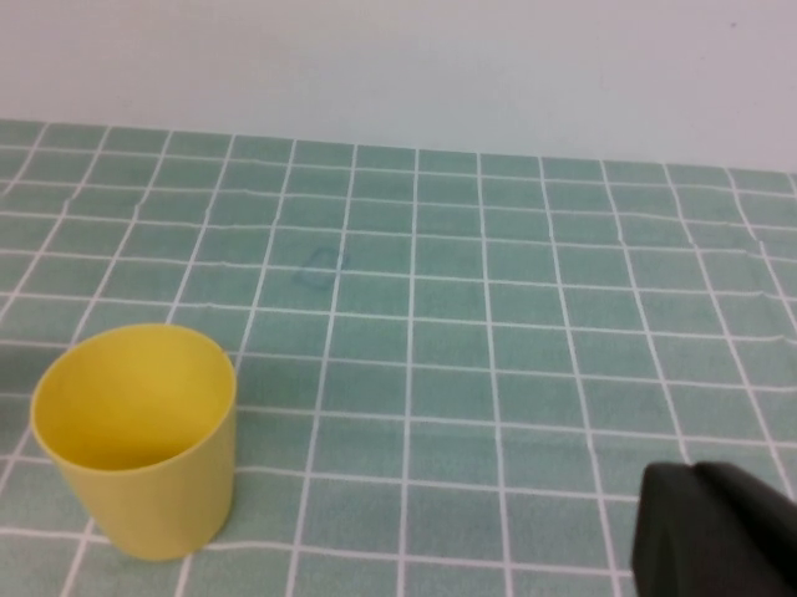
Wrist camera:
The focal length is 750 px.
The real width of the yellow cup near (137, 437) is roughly 7.5 centimetres.
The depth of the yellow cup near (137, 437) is 35.4 centimetres.
